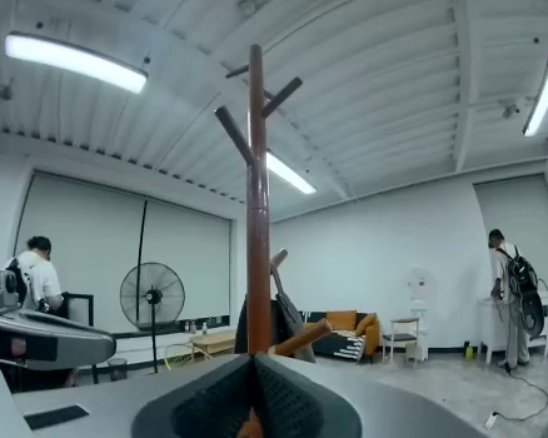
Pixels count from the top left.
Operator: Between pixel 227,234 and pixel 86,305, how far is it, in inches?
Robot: 140.4 in
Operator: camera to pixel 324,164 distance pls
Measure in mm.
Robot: 3514 mm
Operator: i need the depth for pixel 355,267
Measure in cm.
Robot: 403.1 cm
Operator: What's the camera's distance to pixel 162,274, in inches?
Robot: 89.9 in
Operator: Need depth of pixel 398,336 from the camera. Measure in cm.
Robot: 249.3 cm
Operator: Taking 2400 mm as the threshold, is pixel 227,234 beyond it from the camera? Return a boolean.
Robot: true
